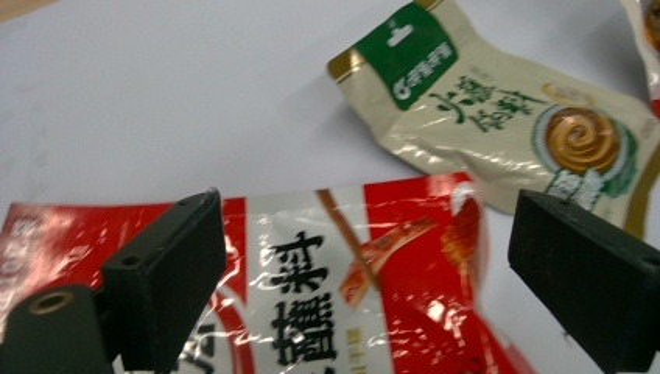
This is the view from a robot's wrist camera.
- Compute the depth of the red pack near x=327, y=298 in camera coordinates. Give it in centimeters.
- It's about 14.2 centimeters away.
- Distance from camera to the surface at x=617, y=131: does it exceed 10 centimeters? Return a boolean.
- True
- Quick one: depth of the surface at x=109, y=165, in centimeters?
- About 19.5 centimeters from the camera.
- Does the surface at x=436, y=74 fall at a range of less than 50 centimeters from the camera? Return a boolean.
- True
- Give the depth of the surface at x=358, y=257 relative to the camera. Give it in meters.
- Close to 0.145 meters.
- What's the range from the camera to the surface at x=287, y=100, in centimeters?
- 21.8 centimeters.
